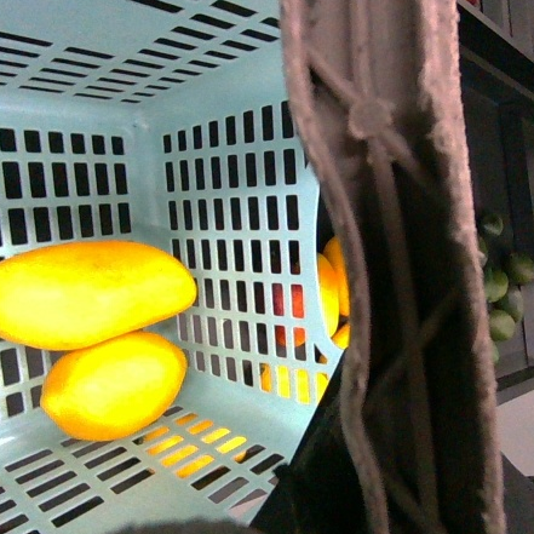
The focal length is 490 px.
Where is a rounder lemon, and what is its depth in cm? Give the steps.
Pixel: (113, 383)
Opposite edges: (100, 343), (130, 435)
Span in pixels = sqrt((130 - 100)**2 + (435 - 343)**2) = 97 px
Real span ~ 5.8 cm
Distance = focal length * real span / span in pixels = 490 * 5.8 / 97 = 29.3 cm
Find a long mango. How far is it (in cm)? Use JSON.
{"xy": [85, 294], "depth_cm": 26.1}
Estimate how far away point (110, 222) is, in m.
0.33
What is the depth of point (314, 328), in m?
0.28
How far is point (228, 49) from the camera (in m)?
0.24
